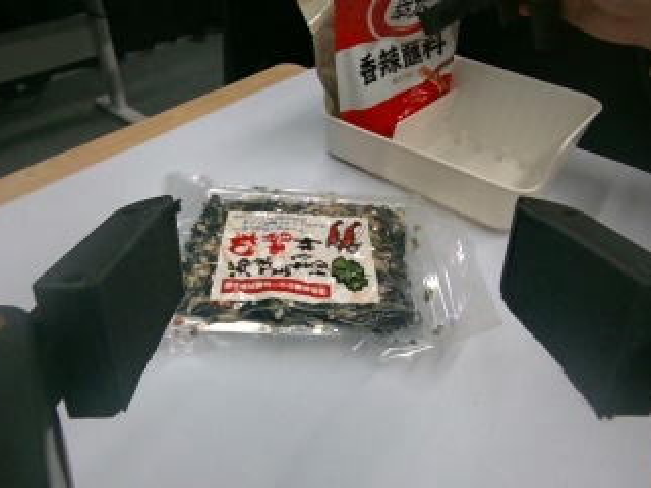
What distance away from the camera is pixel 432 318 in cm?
30.8

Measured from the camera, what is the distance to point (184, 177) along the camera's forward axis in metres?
0.41

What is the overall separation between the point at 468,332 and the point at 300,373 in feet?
0.39

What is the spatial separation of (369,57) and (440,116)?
12.7 centimetres

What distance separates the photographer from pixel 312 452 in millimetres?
248

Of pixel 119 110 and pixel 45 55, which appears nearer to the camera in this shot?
pixel 45 55

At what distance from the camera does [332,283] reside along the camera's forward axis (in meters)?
0.32

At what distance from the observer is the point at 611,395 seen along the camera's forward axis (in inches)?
3.17

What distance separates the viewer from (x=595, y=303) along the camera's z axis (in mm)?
83

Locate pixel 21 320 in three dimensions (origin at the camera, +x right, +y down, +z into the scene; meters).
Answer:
(-0.046, 0.012, 0.066)

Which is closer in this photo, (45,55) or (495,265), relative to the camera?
(495,265)

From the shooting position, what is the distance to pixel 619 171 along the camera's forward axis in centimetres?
50.5

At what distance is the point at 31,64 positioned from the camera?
59.89 inches

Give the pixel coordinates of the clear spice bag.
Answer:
[300,267]

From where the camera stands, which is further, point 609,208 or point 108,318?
point 609,208

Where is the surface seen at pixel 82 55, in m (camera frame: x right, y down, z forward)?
(-0.927, -0.717, 1.651)

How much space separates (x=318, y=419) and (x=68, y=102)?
2.10 metres

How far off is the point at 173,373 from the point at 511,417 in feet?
0.70
